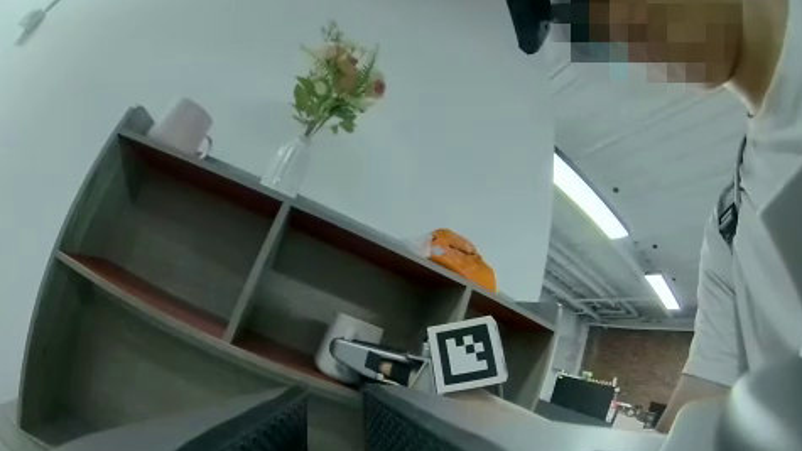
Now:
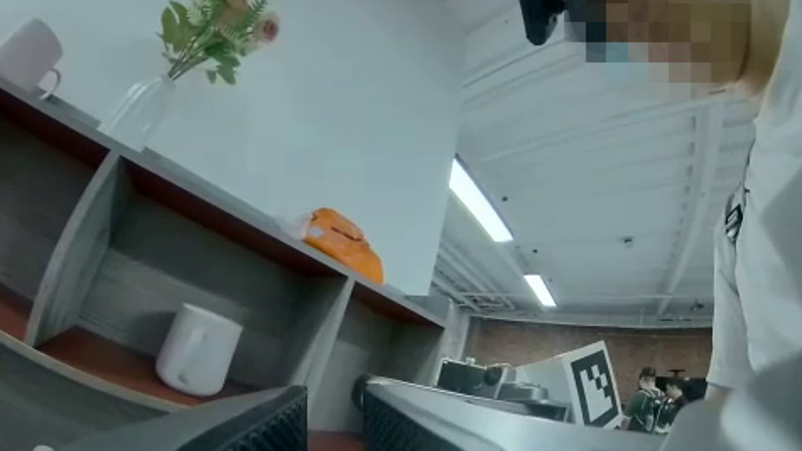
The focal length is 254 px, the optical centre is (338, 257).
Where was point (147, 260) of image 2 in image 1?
[302, 279]
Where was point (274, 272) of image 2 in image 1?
[401, 285]
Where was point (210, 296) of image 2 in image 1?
[355, 306]
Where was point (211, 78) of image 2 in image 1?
[334, 131]
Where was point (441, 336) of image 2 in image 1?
[552, 342]
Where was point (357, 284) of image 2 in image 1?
[474, 293]
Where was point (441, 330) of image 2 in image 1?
[551, 334]
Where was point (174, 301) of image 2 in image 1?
[328, 310]
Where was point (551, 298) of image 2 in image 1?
[675, 300]
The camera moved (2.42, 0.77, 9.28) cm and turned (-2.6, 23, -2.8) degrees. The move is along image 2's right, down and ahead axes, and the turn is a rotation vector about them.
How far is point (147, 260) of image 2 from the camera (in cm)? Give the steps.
Match in image 1: (302, 279)
Lens distortion: too large to triangulate
Estimated depth ≈ 31.0 cm
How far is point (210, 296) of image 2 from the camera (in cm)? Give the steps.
Match in image 1: (355, 306)
Lens distortion: too large to triangulate
Estimated depth ≈ 35.6 cm
